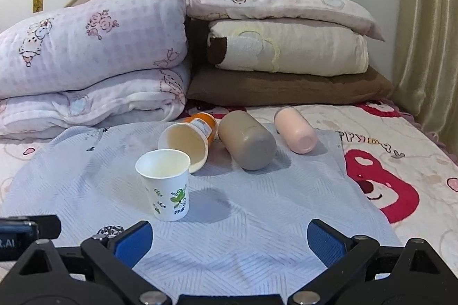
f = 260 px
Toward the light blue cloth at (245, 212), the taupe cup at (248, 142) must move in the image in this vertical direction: down.
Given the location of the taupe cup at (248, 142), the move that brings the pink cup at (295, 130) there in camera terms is 9.2 cm to the left, 2.9 cm down and 5.8 cm back.
